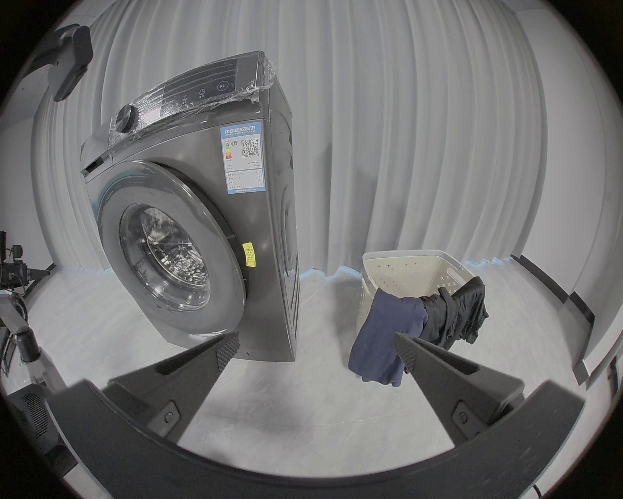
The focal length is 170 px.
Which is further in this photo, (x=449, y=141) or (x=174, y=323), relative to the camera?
(x=449, y=141)

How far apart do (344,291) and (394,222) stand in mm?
474

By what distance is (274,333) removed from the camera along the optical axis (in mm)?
453

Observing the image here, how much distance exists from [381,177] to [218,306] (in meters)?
0.823

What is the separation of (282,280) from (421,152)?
34.32 inches

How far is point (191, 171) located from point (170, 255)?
0.329 m

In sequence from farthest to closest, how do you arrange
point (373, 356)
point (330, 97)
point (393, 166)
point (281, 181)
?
1. point (393, 166)
2. point (330, 97)
3. point (373, 356)
4. point (281, 181)

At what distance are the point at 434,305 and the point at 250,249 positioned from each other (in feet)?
1.488

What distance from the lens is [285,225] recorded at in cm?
39.0

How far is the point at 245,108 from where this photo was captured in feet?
0.650

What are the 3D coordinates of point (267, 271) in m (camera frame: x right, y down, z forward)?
(-0.093, 0.045, 0.342)

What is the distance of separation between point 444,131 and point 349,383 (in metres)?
1.217

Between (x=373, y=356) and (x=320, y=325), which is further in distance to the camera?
(x=320, y=325)

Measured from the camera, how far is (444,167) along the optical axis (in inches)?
27.84

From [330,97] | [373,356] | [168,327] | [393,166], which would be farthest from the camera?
[393,166]

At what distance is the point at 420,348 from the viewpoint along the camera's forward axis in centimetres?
7.4

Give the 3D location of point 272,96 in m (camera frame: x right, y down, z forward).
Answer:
(-0.068, -0.263, 0.226)

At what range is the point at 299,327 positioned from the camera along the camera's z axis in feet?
2.331

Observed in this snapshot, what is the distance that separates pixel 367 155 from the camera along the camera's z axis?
728mm

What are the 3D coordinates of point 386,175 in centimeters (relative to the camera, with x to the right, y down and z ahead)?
(37.8, -37.4, 77.4)

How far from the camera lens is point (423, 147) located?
683 millimetres

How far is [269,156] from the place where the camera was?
249 millimetres

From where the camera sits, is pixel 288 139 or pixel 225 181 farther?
pixel 288 139
